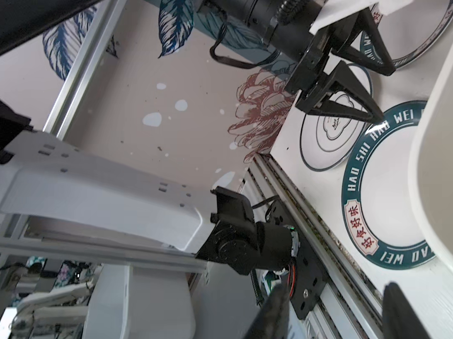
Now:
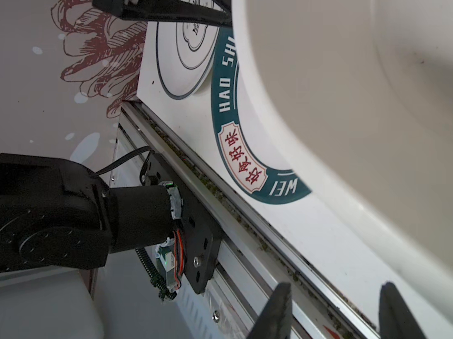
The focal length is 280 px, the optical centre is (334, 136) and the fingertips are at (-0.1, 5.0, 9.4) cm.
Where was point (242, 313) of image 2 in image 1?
out of view
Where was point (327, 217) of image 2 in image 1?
[425, 289]
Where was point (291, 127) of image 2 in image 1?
[432, 226]
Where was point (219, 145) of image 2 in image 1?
[343, 213]
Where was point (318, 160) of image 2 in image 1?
[448, 251]
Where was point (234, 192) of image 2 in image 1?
[339, 249]
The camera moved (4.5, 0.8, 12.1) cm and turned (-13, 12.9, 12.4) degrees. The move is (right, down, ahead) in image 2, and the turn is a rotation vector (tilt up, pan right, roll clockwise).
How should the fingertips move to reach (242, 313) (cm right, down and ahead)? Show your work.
Same point in image 1: out of view, so can't triangulate
Estimated depth ≈ 24.5 cm
Right of the camera ≈ -8.1 cm
Down from the camera ≈ 14.5 cm
From the fingertips = (right, down, depth) − fingertips = (-8.1, 14.5, 24.5) − (-0.1, 5.0, 9.4) = (-8.0, 9.5, 15.1) cm
Between the fingers? no
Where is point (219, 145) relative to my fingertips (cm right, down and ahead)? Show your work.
Same point in image 1: (343, 213)
Lens distortion: small
Corrected for the turn = (343, 213) rotated by (13, -12.9, -12.4) degrees = (290, 152)
Parallax in x = 290 − 219 = 71 px
Pixels from centre = 290 − 334 = -44 px
Depth = (focal length × move right − pixels from centre × move ahead) ÷ parallax = (280 × 4.5 − (-44) × 12.1) ÷ 71 = (1260 − (-532.4)) ÷ 71 = 1792.4 ÷ 71 = 25.2 cm
Right of the camera = (x − centre x) × depth ÷ focal length = (219 − 334) × 25.2 ÷ 280 = -10.3 cm
Down from the camera = (y − centre y) × depth ÷ focal length = (145 − 136) × 25.2 ÷ 280 = 0.8 cm
From the fingertips = (right, down, depth) − fingertips = (-10.3, 0.8, 25.2) − (-0.1, 5.0, 9.4) = (-10.2, -4.2, 15.8) cm
Between the fingers? no
